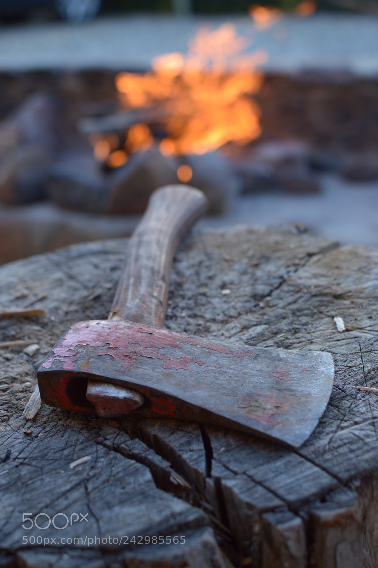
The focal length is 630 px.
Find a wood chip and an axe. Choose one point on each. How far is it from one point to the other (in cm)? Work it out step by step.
Wood chip: at (32, 405), depth ≈ 35.1 cm
Axe: at (176, 358), depth ≈ 34.0 cm
Offset in the image plane ≈ 8.4 cm
Depth offset = 35.1 - 34.0 = 1.1 cm
Straight-line distance = √(offset in the image plane² + depth offset²) = √(8.4² + 1.1²) = 8.5 cm
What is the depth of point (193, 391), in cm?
32.0
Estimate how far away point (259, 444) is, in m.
0.310
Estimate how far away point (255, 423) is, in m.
0.305
